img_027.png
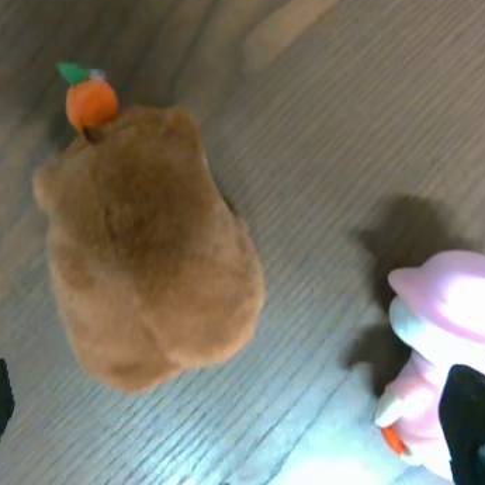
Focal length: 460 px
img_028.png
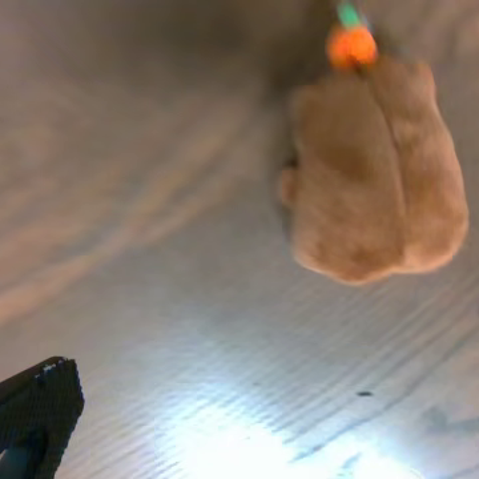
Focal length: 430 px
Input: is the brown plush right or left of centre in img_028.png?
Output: right
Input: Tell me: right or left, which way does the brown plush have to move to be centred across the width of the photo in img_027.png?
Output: right
